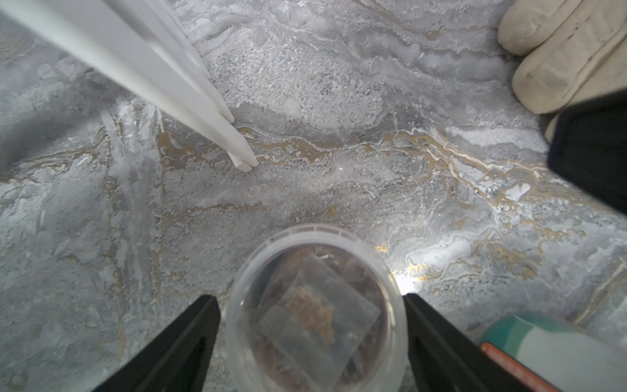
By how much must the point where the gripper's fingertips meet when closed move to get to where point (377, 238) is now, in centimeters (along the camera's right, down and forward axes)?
(4.5, -1.7, 4.9)

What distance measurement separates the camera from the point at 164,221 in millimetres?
153

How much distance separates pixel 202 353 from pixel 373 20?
20.6cm

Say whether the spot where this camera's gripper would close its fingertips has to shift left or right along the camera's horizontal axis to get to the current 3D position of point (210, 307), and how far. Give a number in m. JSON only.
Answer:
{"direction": "left", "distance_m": 0.041}

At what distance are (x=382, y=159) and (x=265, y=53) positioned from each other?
4.35 inches

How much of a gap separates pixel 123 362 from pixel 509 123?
298 millimetres

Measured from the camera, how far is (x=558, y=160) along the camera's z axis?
140 mm

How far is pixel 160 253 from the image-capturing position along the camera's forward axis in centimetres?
15.2

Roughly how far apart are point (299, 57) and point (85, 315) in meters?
0.23

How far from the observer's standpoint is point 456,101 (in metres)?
0.15

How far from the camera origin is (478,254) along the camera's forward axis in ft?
0.46

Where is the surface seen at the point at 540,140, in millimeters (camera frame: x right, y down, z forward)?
(152, -26, 144)

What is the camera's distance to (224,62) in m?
0.16

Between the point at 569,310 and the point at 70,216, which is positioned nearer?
the point at 569,310

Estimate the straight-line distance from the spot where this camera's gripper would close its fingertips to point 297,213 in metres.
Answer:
0.06

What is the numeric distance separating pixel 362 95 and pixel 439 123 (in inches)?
2.16

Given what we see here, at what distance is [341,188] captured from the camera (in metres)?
0.15

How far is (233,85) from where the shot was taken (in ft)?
0.52

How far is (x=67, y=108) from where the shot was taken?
16.6cm

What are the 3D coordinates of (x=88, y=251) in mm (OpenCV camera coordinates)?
(-156, 45, 155)

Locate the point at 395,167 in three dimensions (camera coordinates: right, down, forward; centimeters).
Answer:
(5.8, -1.1, 14.8)

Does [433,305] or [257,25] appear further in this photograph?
[257,25]

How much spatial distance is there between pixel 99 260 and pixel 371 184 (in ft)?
0.64

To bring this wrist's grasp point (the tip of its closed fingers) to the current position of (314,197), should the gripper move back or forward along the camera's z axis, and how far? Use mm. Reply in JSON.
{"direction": "forward", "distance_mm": 54}
